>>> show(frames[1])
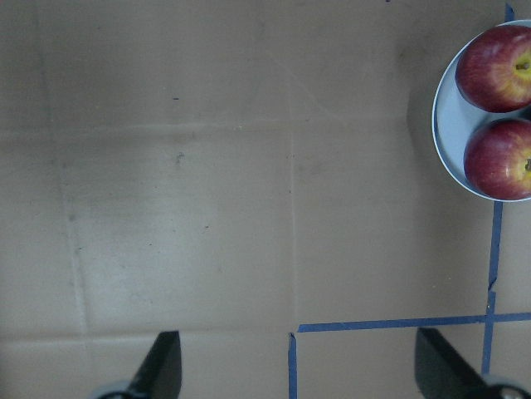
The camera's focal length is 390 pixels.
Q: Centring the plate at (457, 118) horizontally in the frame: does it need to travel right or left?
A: left
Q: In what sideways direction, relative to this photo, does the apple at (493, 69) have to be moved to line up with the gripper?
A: left
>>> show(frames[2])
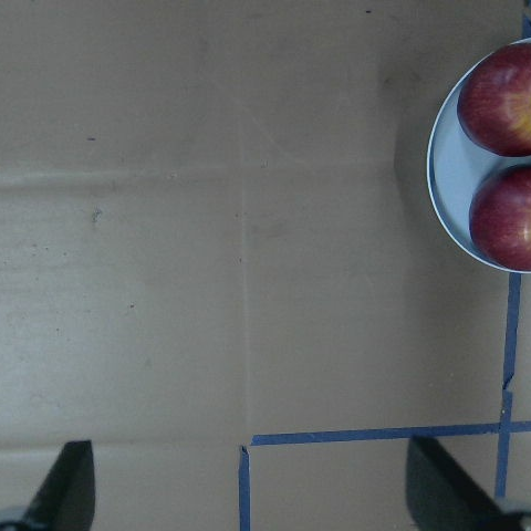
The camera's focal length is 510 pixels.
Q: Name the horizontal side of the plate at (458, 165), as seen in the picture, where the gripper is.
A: left
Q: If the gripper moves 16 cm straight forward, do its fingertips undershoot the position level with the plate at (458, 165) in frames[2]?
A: yes
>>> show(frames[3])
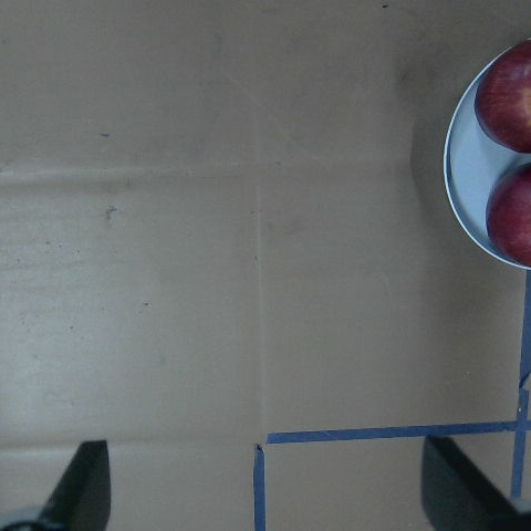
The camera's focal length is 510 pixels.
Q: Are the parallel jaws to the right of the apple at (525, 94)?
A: no
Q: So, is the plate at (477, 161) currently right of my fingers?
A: yes
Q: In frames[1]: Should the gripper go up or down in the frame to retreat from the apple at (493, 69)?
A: down
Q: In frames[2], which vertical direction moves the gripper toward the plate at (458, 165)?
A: up
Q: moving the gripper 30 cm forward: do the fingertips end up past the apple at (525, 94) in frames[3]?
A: yes
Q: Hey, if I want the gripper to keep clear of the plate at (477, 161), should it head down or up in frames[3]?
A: down
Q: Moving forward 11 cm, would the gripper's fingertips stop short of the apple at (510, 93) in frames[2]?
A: yes
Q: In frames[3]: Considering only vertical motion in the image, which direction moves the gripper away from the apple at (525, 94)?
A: down
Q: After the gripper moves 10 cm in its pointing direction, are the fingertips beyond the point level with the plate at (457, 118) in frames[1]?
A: no
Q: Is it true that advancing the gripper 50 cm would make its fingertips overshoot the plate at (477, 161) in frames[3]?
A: yes
